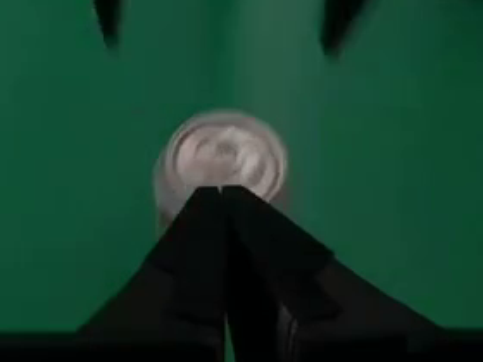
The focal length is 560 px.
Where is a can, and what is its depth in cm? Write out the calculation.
Location: (219, 161)
Endpoints: (152, 179), (284, 144)
Size in pixels = sqrt((284 - 152)^2 + (179 - 144)^2) = 137 px
Physical size ≈ 6.3 cm
Distance from the camera = focal length * physical size / size in pixels = 560 * 6.3 / 137 = 25.8 cm
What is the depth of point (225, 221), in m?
0.09
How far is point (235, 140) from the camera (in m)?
0.26
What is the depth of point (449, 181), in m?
0.39
